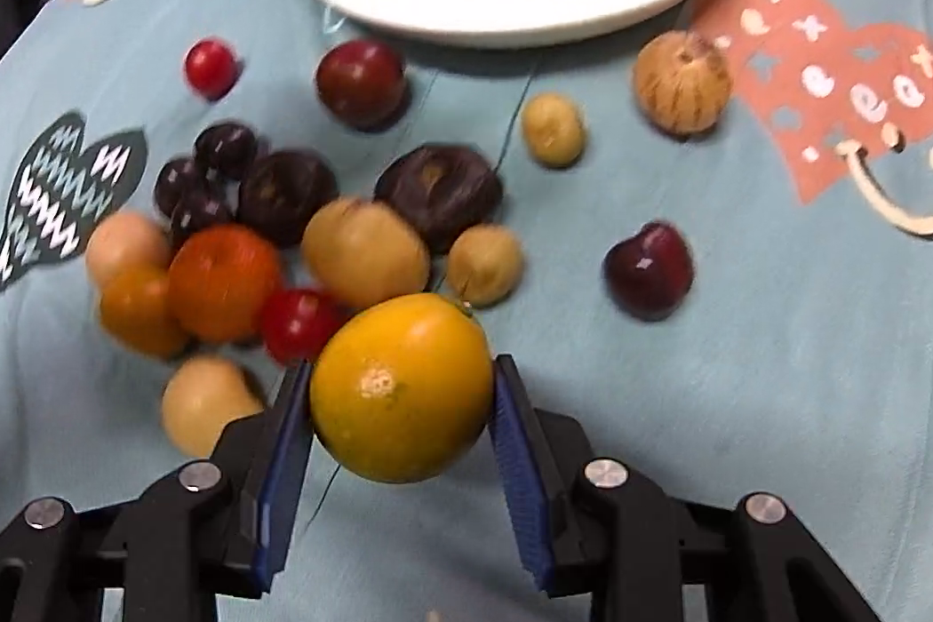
Splitting the picture with one vertical line so the orange located at (227, 268) and the lemon land on different sides, which side gets the lemon: left or right?
A: left
B: right

B

Which way would you flick the lemon, left or right from the camera's view, to shrink its gap to the orange located at (227, 268)?
A: left
B: right

A

Which vertical line of a 3x3 composition grid lies farther from the red tomato located at (301, 321): right or left?
A: right
B: left

A

